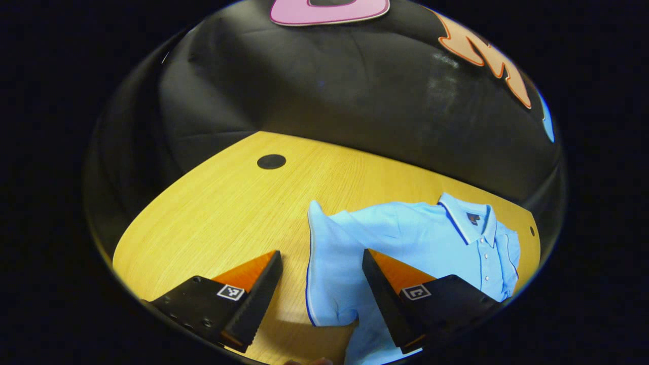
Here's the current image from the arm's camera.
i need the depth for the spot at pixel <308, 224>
176 millimetres

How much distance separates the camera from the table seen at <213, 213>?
160 millimetres

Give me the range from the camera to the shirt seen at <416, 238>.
163 millimetres

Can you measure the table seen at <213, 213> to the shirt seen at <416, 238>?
247 millimetres

